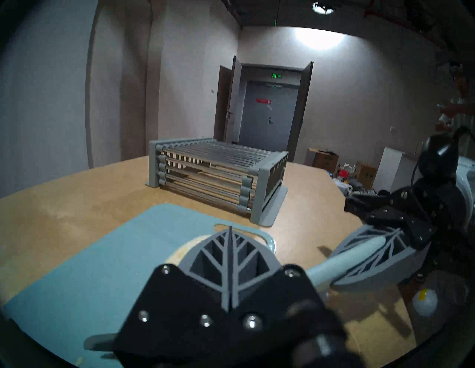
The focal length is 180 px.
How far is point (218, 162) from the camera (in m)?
0.279
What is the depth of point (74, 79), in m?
0.948
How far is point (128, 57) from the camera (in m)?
1.478
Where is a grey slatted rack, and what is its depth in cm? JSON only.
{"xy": [240, 178], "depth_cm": 27.3}
